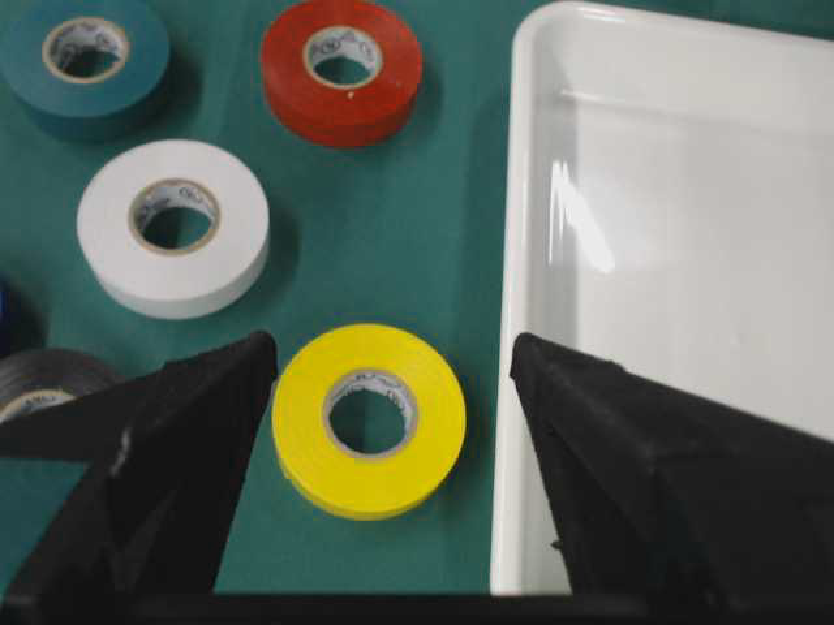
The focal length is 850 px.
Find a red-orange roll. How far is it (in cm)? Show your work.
Position in the image: (336, 116)
Edges: (262, 73), (421, 73)
Span in pixels = 421 - 262 = 159 px
Real span ≈ 7.1 cm
Depth = focal length × real span / span in pixels = 850 × 7.1 / 159 = 38.0 cm
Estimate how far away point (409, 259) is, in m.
0.373
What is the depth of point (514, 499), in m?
0.294
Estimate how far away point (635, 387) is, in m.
0.116
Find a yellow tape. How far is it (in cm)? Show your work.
Position in the image: (362, 487)
Edges: (368, 324), (368, 518)
Span in pixels = 518 - 324 = 194 px
Real span ≈ 7.6 cm
Depth = focal length × real span / span in pixels = 850 × 7.6 / 194 = 33.3 cm
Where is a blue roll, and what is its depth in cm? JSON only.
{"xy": [97, 107], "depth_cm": 35.9}
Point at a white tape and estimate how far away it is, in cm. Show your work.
Position in the image: (186, 283)
Edges: (78, 229), (267, 229)
Span in pixels = 267 - 78 = 189 px
Real span ≈ 7.5 cm
Depth = focal length × real span / span in pixels = 850 × 7.5 / 189 = 33.7 cm
